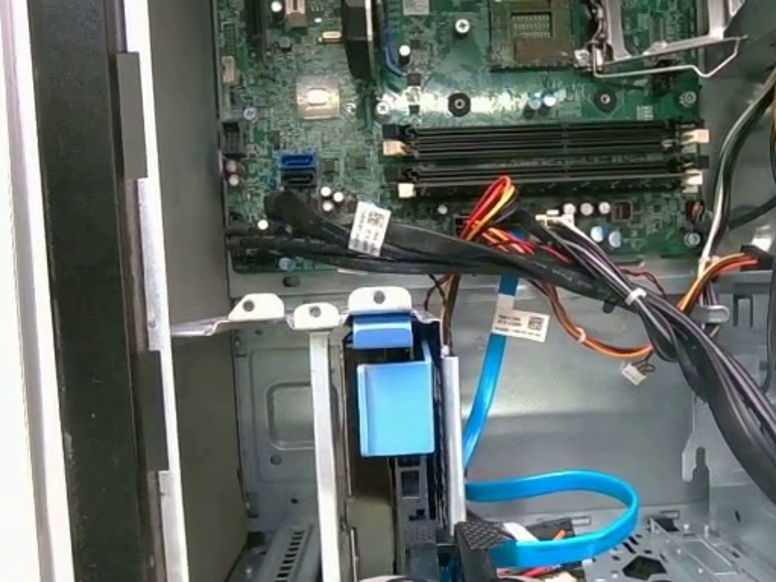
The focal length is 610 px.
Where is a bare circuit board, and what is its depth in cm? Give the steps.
Location: (463, 75)
Edge pixels: (219, 101), (697, 101)
Size in the image = 697 - 219 = 478 px
Physical size ≈ 24.3 cm
Distance = focal length × physical size / size in the image = 610 × 24.3 / 478 = 31.0 cm
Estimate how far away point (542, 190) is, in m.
0.300
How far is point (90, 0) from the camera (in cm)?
14.6
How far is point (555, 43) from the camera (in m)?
0.303
